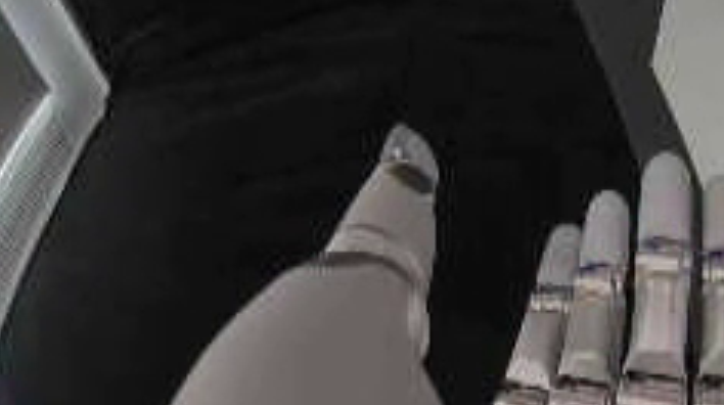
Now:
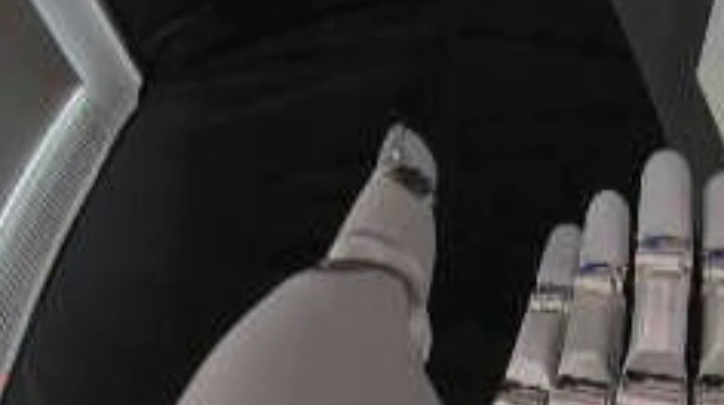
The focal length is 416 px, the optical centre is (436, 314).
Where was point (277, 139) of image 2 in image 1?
[246, 143]
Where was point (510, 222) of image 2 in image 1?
[477, 218]
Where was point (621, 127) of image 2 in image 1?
[585, 123]
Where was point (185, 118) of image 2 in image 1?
[155, 124]
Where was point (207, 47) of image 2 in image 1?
[176, 53]
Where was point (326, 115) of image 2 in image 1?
[295, 118]
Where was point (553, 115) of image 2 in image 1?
[519, 112]
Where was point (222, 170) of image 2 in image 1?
[192, 175]
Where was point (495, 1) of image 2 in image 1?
[461, 3]
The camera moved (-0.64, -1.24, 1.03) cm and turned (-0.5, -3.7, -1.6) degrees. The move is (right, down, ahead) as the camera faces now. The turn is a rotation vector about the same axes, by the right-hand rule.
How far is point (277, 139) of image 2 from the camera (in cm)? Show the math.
In image 1: (246, 143)
Lens distortion: too large to triangulate
Depth: about 102.8 cm
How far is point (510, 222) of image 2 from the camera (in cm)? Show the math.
In image 1: (477, 218)
Lens distortion: too large to triangulate
Depth: about 79.0 cm
